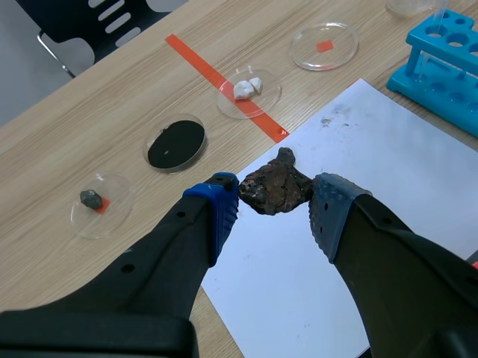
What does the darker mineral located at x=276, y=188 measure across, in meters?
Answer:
Approx. 0.030 meters
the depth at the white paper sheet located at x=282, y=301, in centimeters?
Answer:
Approx. 26.7 centimeters
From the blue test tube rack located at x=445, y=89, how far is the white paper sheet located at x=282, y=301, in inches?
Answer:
Approx. 11.2 inches
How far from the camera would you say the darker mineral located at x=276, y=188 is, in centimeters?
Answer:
Approx. 14.4 centimeters
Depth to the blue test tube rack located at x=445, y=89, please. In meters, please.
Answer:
Approx. 0.315 meters
